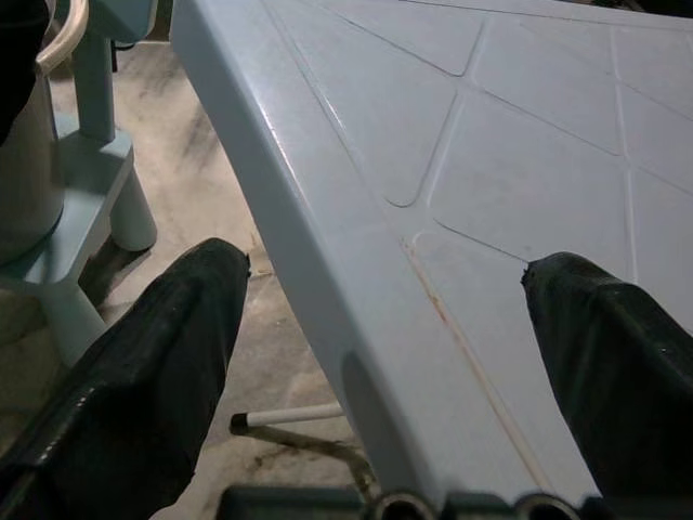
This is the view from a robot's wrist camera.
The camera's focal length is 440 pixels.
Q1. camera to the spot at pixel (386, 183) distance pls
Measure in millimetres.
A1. The spot at pixel (386, 183) sits about 177 millimetres away.

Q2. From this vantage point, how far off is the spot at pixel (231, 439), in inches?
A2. Around 30.8 inches.

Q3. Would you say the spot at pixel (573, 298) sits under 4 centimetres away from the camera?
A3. nope

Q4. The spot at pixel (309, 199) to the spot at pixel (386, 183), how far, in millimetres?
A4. approx 35 millimetres

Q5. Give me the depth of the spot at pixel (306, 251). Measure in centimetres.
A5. About 15.9 centimetres.

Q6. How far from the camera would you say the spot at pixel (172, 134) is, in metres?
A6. 1.058 metres, roughly.

